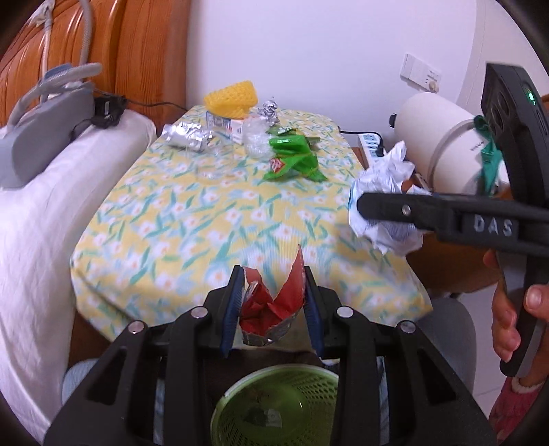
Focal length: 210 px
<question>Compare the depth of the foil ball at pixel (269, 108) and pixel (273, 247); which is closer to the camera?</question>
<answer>pixel (273, 247)</answer>
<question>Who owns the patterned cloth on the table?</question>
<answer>I can't tell from the photo who owns the cloth.</answer>
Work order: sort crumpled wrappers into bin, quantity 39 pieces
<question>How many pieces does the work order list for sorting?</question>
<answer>The work order lists 39 pieces.</answer>
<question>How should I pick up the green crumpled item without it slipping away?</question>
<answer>Pinch it gently near its middle.</answer>
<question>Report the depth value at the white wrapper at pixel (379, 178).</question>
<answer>12.9 cm</answer>
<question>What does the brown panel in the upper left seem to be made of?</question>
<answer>It seems to be made of wood.</answer>
